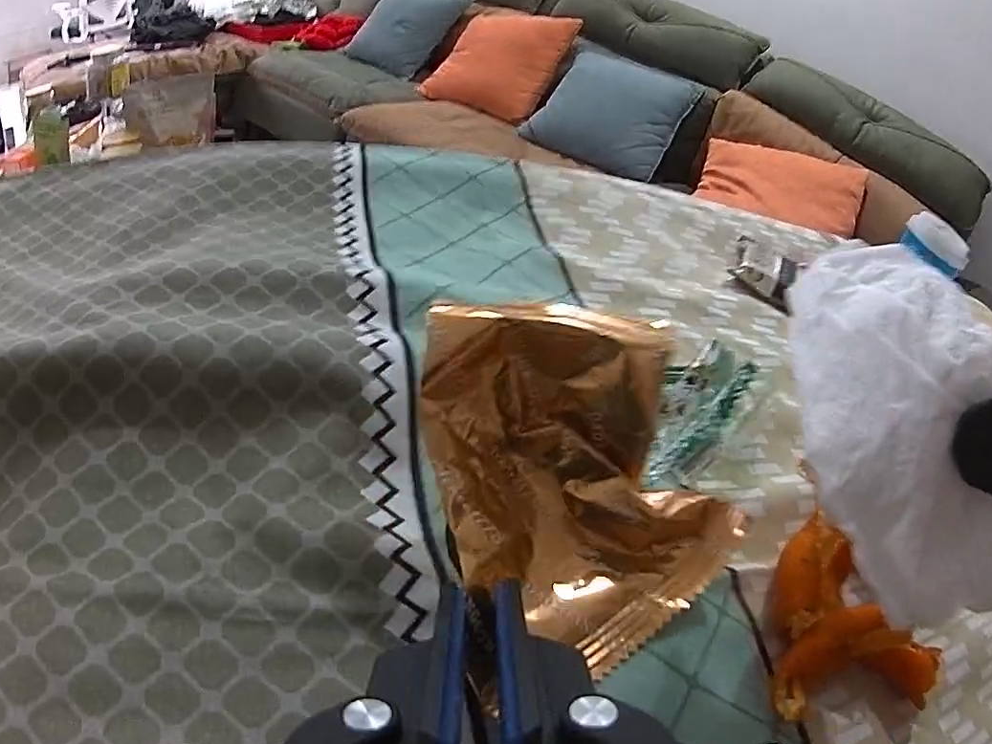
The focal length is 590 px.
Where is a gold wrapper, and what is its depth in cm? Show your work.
Location: (537, 412)
Opposite edges: (506, 305), (641, 645)
Size in pixels = sqrt((641 - 506)**2 + (645 - 305)**2) = 366 px
Physical size ~ 8.1 cm
Depth = focal length * physical size / size in pixels = 590 * 8.1 / 366 = 13.1 cm
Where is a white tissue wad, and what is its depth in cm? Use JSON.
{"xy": [892, 347], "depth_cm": 9.8}
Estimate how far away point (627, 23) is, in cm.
134.7
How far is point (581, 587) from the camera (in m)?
0.12
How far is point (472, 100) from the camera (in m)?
1.51
